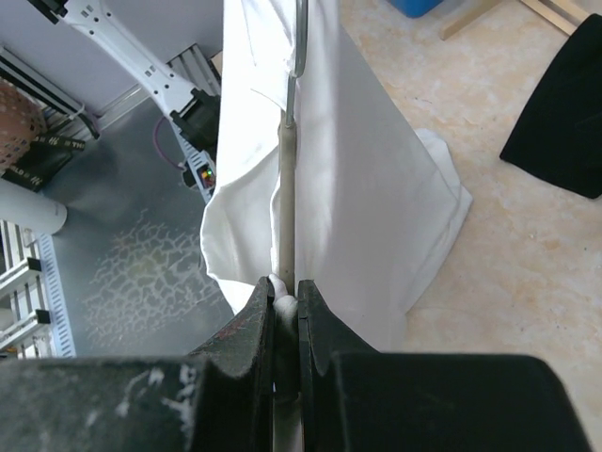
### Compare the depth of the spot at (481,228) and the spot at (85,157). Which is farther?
The spot at (85,157), it's more distant.

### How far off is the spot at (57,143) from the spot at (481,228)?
Estimated: 86.8 cm.

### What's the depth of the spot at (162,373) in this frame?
Roughly 3.3 cm.

